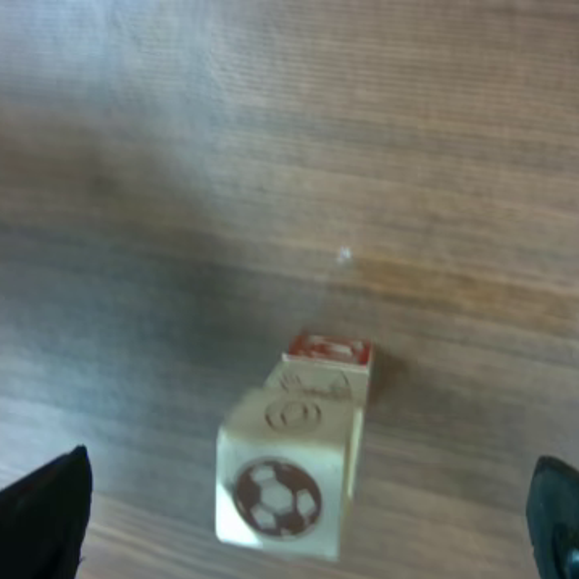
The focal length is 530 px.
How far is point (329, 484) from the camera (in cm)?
12.0
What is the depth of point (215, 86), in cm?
19.7
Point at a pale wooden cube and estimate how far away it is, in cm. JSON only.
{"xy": [287, 436], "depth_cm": 12.3}
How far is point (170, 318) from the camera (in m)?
0.219
